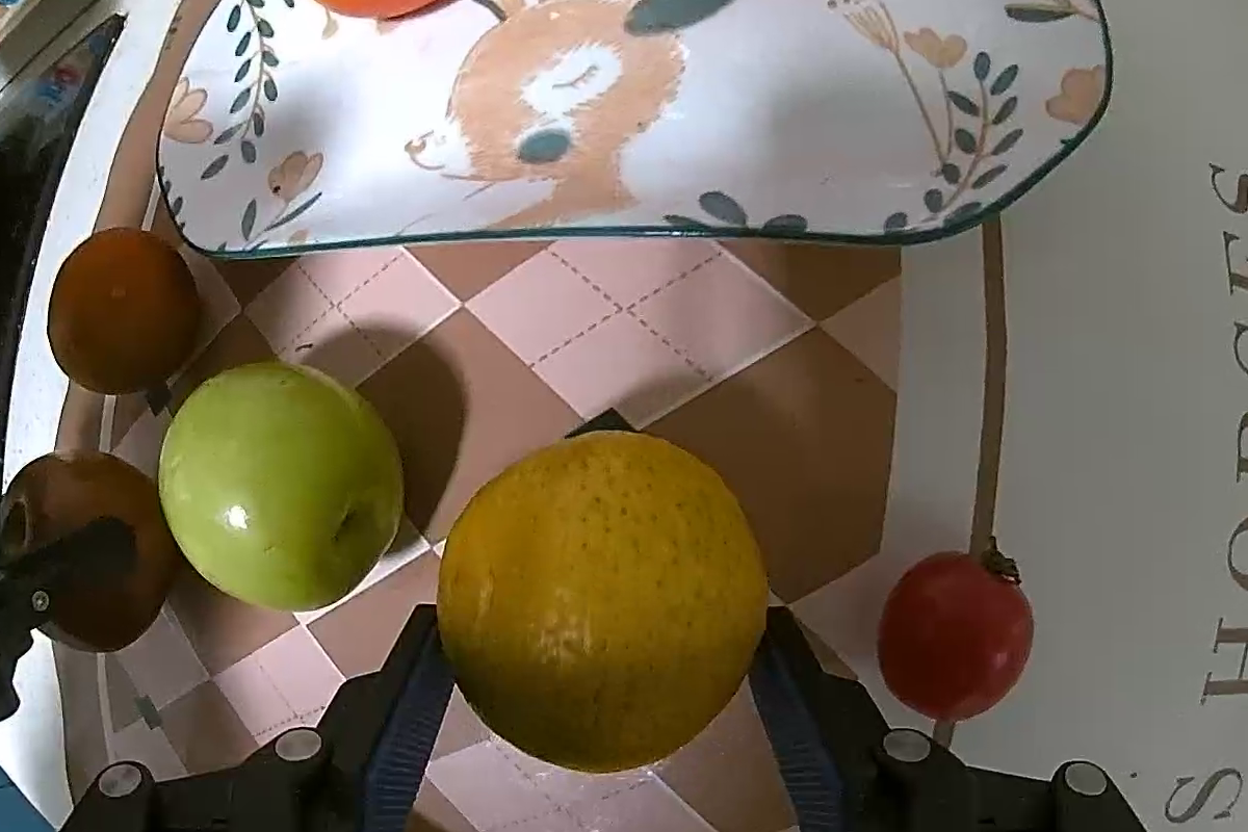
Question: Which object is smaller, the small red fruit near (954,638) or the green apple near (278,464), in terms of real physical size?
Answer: the small red fruit

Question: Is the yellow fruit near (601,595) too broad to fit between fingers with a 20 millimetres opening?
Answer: yes

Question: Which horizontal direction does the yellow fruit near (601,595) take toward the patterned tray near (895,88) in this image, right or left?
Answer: right

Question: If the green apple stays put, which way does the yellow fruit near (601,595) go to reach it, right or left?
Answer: left

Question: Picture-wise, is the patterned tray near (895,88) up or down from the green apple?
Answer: up

